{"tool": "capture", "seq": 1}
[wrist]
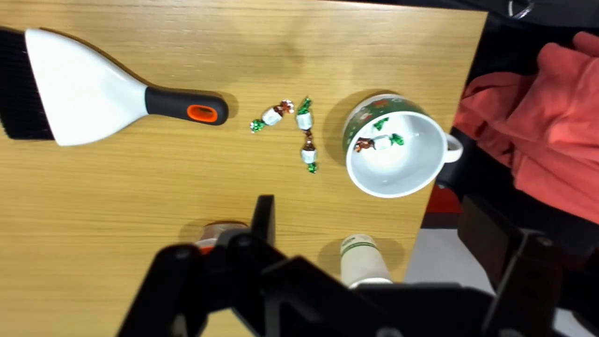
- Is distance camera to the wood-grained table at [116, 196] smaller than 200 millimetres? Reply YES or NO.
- NO.
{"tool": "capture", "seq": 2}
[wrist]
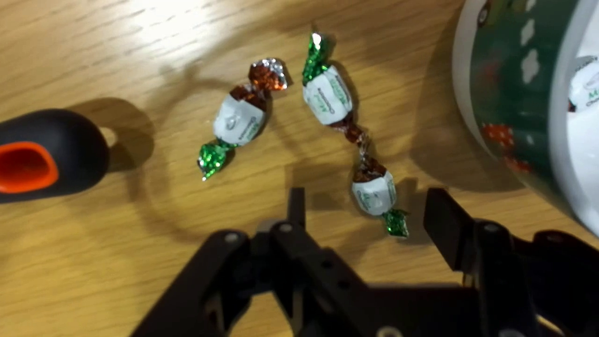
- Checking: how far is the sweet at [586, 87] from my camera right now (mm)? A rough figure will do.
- 148 millimetres, roughly.
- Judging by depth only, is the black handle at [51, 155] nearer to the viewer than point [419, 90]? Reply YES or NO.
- YES.
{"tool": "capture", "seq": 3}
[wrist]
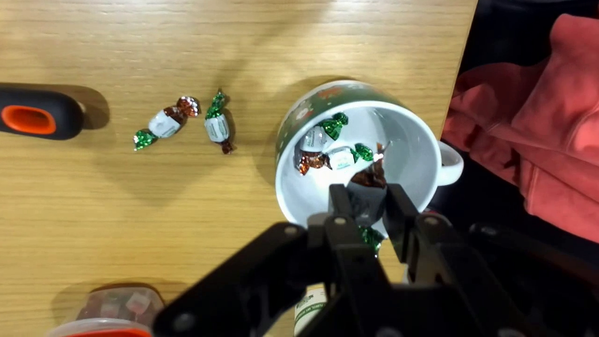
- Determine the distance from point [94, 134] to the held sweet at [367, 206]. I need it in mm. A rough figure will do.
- Just about 250 millimetres.
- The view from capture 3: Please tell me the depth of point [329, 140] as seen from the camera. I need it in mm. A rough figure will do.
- Approximately 302 millimetres.
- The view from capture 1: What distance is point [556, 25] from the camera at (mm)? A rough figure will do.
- I'd estimate 639 millimetres.
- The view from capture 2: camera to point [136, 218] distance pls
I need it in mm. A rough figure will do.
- Approximately 189 millimetres.
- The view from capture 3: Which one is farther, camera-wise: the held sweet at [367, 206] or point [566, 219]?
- Point [566, 219], it's more distant.
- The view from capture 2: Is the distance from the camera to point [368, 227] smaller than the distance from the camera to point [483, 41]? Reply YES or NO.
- NO.
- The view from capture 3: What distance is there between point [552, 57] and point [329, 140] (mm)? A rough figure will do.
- 306 millimetres
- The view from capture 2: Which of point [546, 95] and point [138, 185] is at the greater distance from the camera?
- It would be point [138, 185].
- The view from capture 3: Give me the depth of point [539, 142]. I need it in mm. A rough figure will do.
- The camera is 427 millimetres from point [539, 142].
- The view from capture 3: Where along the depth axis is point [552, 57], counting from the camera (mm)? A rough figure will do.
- That's 402 millimetres.
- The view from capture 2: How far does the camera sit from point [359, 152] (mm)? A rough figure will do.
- 175 millimetres from the camera.
